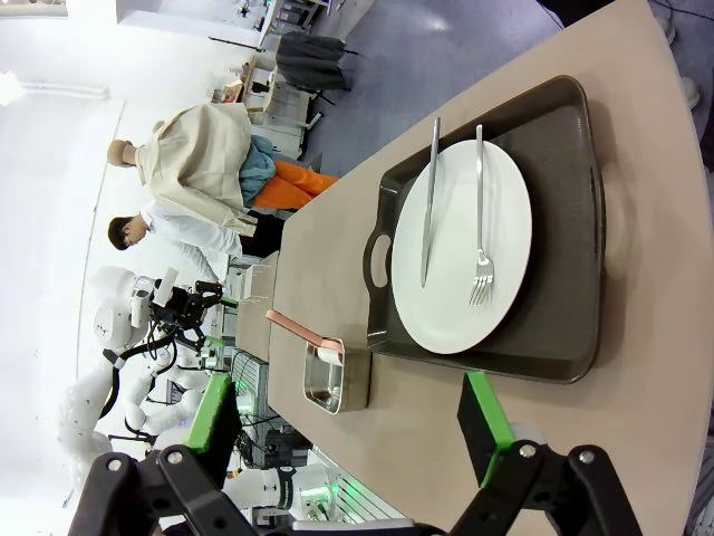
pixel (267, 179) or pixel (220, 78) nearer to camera pixel (267, 179)
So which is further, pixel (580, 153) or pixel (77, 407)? pixel (77, 407)
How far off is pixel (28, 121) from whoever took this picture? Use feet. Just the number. 11.7
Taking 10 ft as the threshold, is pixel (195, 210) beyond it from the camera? No
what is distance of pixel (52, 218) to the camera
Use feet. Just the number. 12.3
